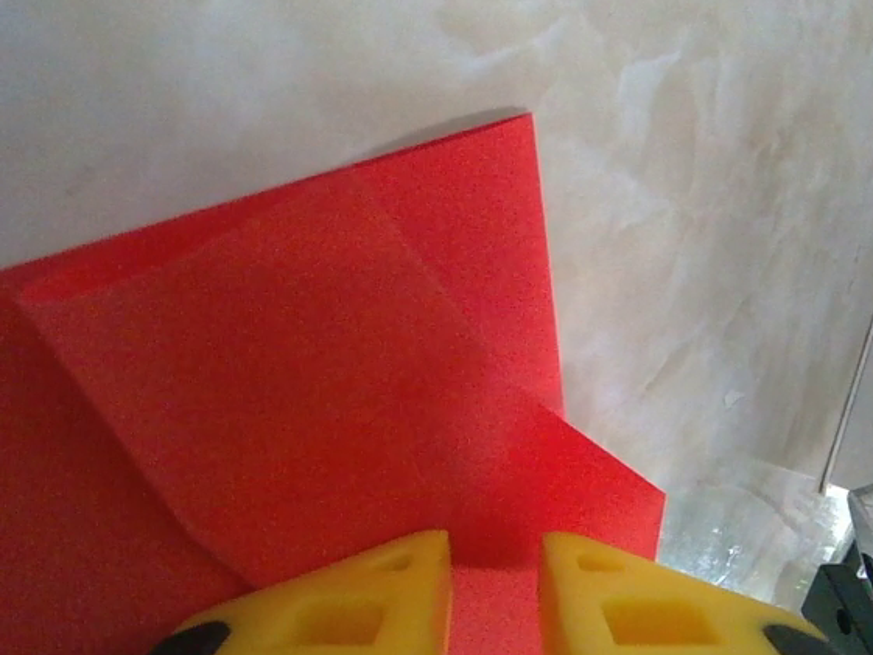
gripper tip distance to the red folds @ (312,364):
4.5 centimetres
